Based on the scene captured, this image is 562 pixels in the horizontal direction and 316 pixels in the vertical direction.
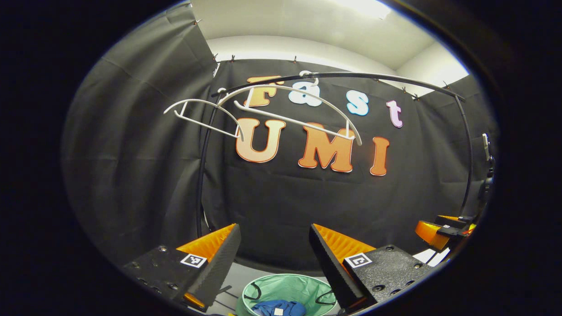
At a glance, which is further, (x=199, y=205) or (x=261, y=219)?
(x=261, y=219)

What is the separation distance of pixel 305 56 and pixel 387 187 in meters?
1.360

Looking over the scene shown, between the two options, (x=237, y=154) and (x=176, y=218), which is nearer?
(x=176, y=218)

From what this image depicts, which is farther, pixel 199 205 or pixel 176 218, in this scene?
pixel 176 218

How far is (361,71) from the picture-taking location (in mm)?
908

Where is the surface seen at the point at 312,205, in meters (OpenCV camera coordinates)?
(0.192, 0.323, 0.814)

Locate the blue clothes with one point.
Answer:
(277,308)

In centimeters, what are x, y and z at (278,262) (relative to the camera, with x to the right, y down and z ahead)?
(-1.3, 84.1, 77.9)

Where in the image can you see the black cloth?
(123, 174)

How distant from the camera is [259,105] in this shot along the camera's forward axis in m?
0.909

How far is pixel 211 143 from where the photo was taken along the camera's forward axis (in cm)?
88.4

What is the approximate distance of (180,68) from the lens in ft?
1.661

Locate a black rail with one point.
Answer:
(386,77)

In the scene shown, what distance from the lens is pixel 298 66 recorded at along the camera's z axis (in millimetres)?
951

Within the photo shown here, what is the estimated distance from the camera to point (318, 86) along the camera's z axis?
897 mm

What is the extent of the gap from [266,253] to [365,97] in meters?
1.440

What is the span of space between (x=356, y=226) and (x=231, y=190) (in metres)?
0.875

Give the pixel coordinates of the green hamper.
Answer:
[289, 288]

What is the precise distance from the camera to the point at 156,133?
0.486 m

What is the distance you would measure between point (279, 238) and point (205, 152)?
2.465ft

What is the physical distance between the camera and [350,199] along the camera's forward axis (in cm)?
78.9
